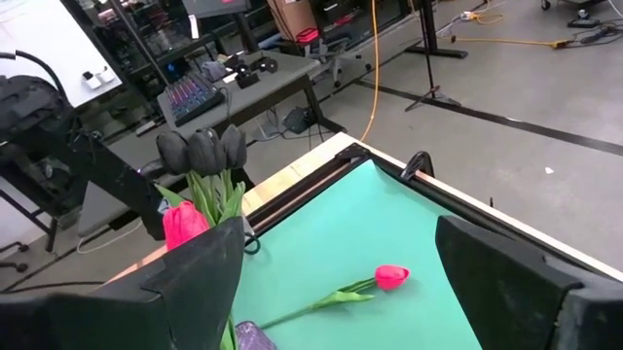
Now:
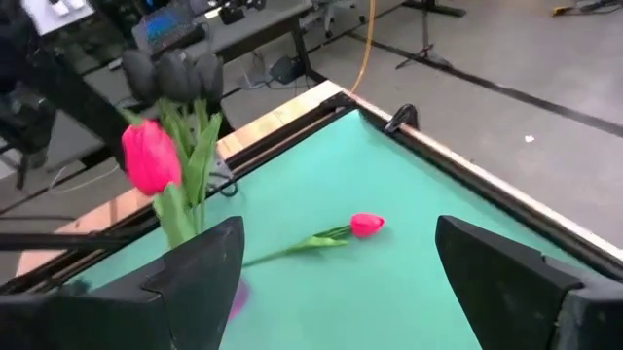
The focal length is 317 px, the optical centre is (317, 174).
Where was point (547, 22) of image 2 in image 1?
[549, 56]
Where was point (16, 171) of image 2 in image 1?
[46, 234]
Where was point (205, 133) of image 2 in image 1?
[231, 201]
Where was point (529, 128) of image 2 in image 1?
[547, 160]
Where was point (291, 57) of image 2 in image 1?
[303, 108]
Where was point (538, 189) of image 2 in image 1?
[567, 221]
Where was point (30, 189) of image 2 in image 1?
[59, 250]
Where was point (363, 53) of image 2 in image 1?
[372, 99]
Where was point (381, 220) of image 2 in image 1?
[405, 271]
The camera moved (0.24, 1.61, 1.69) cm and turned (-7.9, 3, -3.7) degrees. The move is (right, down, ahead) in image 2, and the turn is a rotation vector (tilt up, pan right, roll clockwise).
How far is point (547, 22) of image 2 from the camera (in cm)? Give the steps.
Match in image 1: (549, 56)
Lens distortion: small
With the camera's turn undone = (549, 56) rotated by (7.9, -3, 3.7) degrees = (546, 24)
Shift in y = 24 - 22 = 2 px, too small to triangulate
Depth ≈ 230.2 cm
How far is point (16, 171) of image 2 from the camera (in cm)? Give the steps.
Match in image 1: (46, 234)
Lens distortion: small
With the camera's turn undone = (46, 234) rotated by (7.9, -3, 3.7) degrees = (18, 173)
Shift in x = 18 - 16 = 2 px, too small to triangulate
Depth ≈ 276.6 cm
